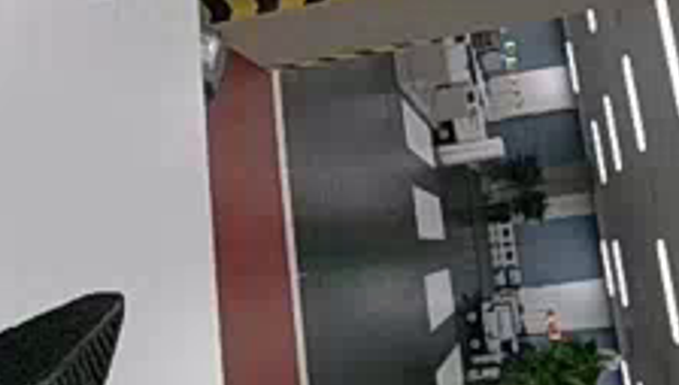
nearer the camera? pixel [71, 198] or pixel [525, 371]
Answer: Pixel [71, 198]
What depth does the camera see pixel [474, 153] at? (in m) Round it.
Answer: 9.0 m
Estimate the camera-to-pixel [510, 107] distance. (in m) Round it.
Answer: 9.7 m
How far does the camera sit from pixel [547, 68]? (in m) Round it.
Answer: 9.6 m
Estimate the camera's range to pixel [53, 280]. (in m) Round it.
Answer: 0.5 m
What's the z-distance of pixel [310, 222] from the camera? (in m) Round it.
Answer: 3.5 m
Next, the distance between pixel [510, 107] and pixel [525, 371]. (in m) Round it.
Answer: 3.8 m
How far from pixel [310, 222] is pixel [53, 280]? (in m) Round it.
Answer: 3.1 m
